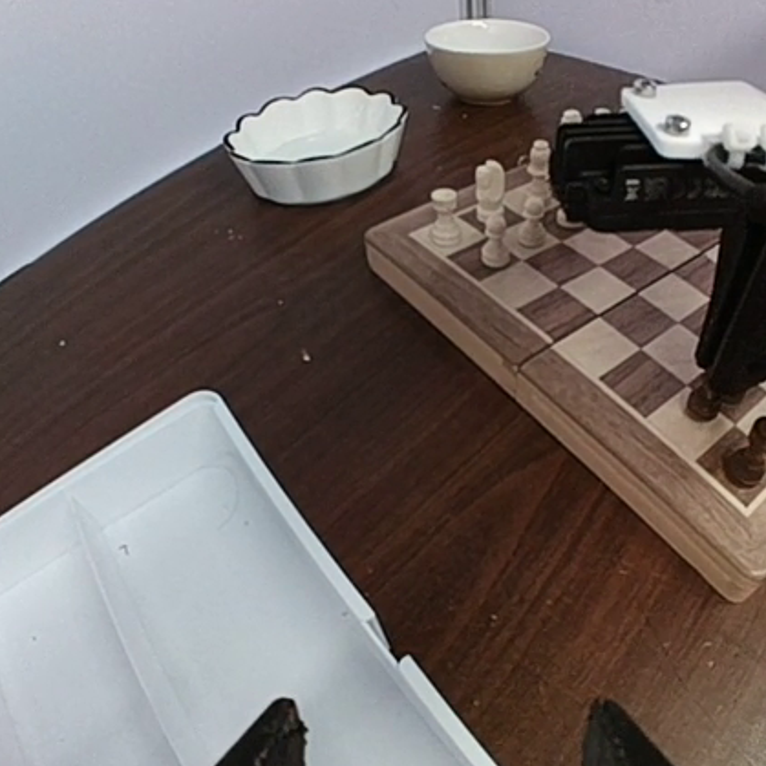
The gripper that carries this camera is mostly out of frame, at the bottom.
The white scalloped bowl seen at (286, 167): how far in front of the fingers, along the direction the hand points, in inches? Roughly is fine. About 14 in
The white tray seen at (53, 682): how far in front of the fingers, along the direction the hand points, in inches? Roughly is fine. About 3 in
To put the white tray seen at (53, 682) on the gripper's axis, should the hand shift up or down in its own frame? Down
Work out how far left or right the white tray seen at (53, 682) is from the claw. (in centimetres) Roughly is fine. 17 cm to the left
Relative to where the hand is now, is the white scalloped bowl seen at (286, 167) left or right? Left
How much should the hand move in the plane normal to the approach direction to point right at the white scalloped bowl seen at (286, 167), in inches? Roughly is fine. 4 in to the left / 3 in up
